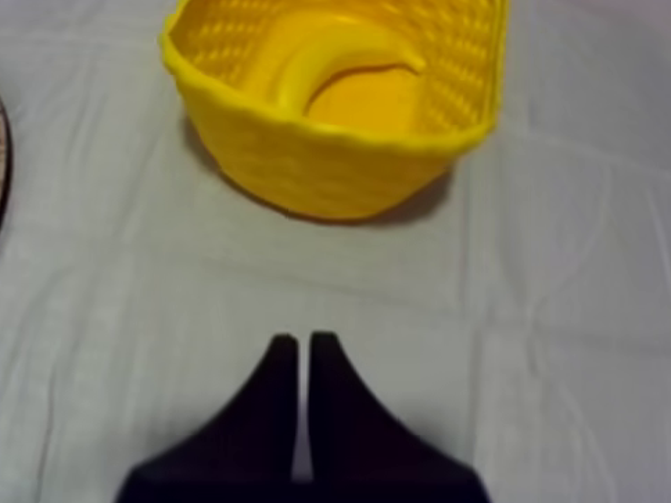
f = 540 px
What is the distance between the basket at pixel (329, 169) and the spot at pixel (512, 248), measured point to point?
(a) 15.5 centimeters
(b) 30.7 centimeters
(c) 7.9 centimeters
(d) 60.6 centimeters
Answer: a
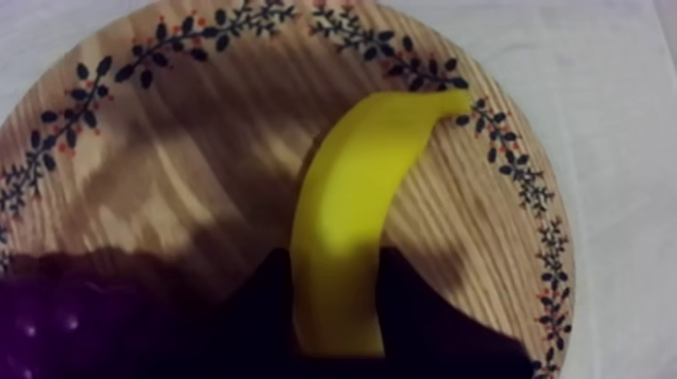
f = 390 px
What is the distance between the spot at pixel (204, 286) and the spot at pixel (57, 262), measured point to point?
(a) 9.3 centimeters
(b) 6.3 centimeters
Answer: b
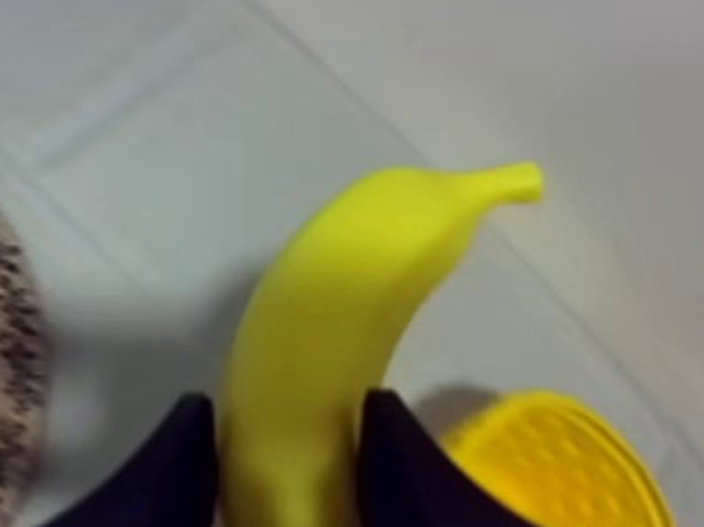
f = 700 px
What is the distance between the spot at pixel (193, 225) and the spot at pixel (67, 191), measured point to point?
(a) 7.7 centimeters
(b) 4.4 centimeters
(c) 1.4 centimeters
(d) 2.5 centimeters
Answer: a
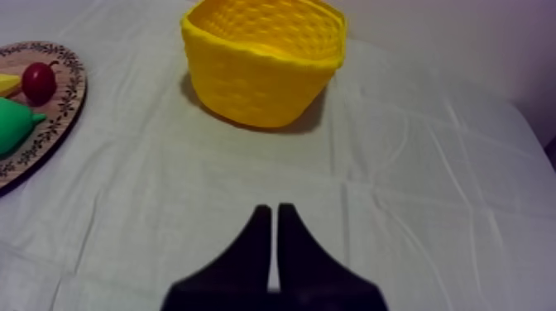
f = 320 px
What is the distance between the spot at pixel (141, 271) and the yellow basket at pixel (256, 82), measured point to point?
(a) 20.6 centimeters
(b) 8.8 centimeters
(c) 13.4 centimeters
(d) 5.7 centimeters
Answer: a
